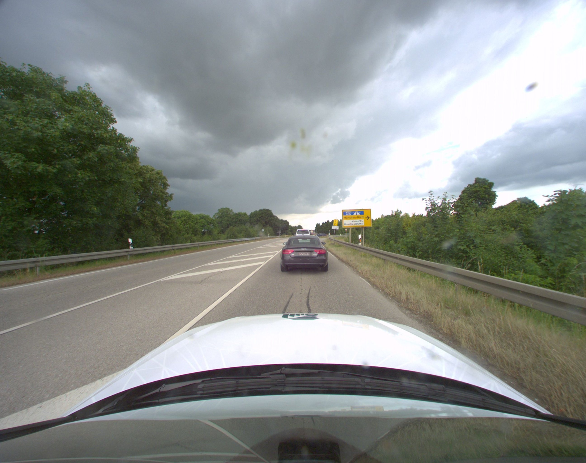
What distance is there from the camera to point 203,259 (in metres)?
13.0

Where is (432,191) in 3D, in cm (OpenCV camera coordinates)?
(568, -161, 920)

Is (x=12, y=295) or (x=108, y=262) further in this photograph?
(x=108, y=262)

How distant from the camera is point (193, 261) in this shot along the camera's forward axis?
11.7 meters

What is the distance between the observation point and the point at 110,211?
12706 millimetres

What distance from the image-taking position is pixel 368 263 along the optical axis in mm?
8715

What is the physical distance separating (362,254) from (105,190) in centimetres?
1368

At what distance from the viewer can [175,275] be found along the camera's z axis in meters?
8.02

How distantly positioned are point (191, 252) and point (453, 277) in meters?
17.4

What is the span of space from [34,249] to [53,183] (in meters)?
2.84

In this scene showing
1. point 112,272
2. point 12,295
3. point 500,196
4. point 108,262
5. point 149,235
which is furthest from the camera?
point 500,196

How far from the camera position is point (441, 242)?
7.72 metres

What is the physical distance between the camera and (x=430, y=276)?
213 inches

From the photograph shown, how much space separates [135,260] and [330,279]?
36.3ft

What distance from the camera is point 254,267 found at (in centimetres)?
959

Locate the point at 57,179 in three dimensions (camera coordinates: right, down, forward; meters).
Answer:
(-10.48, -2.19, 9.57)

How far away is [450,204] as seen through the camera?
26.0 ft

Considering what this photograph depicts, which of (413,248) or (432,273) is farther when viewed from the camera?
(413,248)

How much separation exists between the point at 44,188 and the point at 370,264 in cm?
1409

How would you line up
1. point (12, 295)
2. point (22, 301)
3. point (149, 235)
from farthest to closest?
point (149, 235) → point (12, 295) → point (22, 301)

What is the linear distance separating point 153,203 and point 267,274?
1692 cm

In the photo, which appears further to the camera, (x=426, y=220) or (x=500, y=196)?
(x=500, y=196)

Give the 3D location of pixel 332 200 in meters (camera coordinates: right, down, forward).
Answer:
(2.95, -2.43, 18.33)
